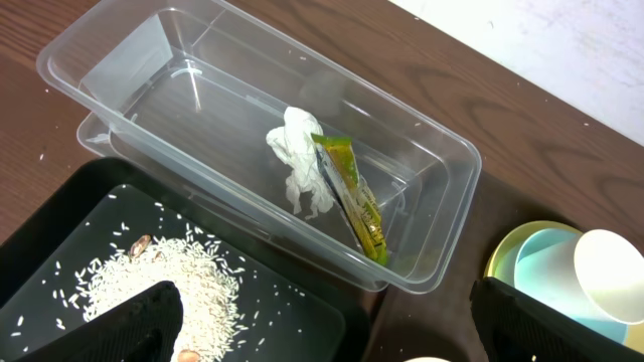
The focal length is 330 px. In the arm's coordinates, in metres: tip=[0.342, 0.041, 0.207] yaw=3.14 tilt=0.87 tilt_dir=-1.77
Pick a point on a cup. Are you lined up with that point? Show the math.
Cup: at (580, 276)
Where the gripper would land, going straight down: (266, 309)
Error right in the picture ≈ 0.238 m
Error up in the picture ≈ 0.025 m
Picture right, in the arm's axes = (cos(yaw), sin(yaw)) = (cos(3.14), sin(3.14)) = (-1.000, 0.002)
Picture up, in the arm's axes = (-sin(yaw), cos(yaw)) = (-0.002, -1.000)
Move = error right * picture right + error up * picture up = 0.238 * (-1.000, 0.002) + 0.025 * (-0.002, -1.000) = (-0.238, -0.025) m
New position = tip + move = (0.342, 0.041) + (-0.238, -0.025) = (0.104, 0.016) m
Distance to move = sqrt((-0.238)^2 + (-0.025)^2) = 0.239 m
Lined up (within 0.02 m)? 0.239 >= 0.02, so no
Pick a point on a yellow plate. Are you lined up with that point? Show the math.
Yellow plate: at (519, 234)
Where the gripper would land, going straight down: (266, 309)
Error right in the picture ≈ 0.256 m
Error up in the picture ≈ 0.074 m
Picture right, in the arm's axes = (cos(yaw), sin(yaw)) = (cos(3.14), sin(3.14)) = (-1.000, 0.002)
Picture up, in the arm's axes = (-sin(yaw), cos(yaw)) = (-0.002, -1.000)
Move = error right * picture right + error up * picture up = 0.256 * (-1.000, 0.002) + 0.074 * (-0.002, -1.000) = (-0.256, -0.073) m
New position = tip + move = (0.342, 0.041) + (-0.256, -0.073) = (0.086, -0.032) m
Distance to move = sqrt((-0.256)^2 + (-0.073)^2) = 0.266 m
Lined up (within 0.02 m)? 0.266 >= 0.02, so no
